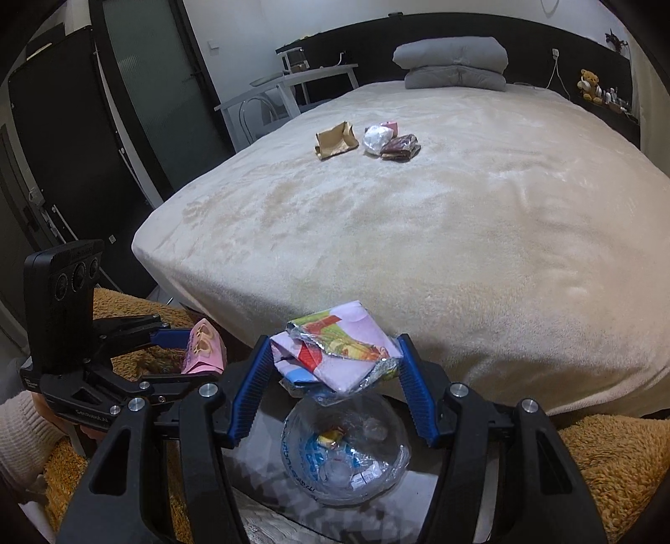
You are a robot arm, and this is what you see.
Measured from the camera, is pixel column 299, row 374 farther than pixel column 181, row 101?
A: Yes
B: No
B

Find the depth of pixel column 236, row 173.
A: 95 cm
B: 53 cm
B

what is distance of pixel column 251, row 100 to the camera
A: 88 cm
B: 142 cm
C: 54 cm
B

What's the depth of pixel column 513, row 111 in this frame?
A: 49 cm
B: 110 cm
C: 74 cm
A

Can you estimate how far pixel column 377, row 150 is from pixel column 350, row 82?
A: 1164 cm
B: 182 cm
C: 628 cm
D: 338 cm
B

